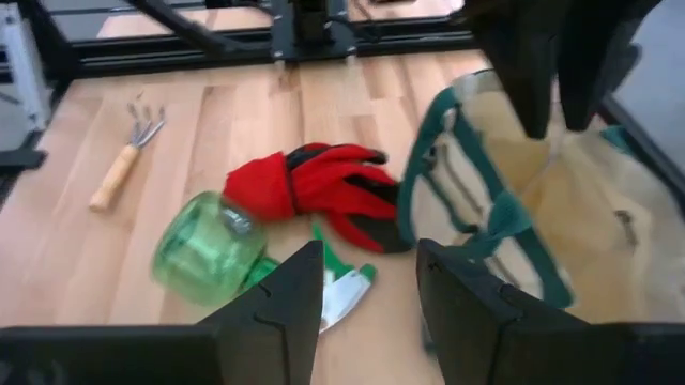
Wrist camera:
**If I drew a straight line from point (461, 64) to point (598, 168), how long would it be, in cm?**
about 33.8 cm

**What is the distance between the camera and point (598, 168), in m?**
about 0.237 m

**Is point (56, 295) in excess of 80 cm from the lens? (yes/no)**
no

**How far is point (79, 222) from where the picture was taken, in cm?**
about 35.9 cm

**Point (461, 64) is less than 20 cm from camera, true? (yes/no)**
no

